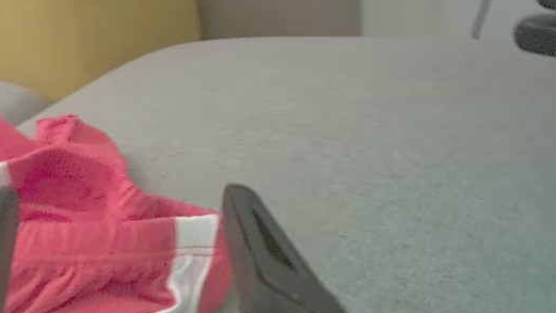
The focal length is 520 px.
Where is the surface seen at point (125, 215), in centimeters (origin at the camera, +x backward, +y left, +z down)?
(-21.8, 6.4, 2.5)

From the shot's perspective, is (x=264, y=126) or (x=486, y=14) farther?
(x=486, y=14)

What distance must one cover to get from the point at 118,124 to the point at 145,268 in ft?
0.80

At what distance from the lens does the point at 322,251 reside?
0.909ft

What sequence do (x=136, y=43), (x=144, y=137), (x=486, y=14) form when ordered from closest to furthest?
(x=144, y=137) < (x=136, y=43) < (x=486, y=14)

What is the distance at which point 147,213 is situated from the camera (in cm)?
22.8

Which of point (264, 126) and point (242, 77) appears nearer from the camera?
point (264, 126)

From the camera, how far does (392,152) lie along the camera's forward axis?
358 millimetres

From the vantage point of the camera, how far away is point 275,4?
2.909 feet

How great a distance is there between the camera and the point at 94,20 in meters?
0.69

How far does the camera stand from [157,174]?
337 millimetres

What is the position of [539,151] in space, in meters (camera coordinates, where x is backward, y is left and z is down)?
(-0.358, -0.147, -0.003)

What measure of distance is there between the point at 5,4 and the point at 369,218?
627 mm

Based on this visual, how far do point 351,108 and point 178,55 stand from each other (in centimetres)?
26.5

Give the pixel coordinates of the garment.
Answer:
(31, 235)

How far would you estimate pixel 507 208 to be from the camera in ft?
1.03

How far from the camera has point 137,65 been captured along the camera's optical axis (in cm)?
59.2

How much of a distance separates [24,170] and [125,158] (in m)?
0.14
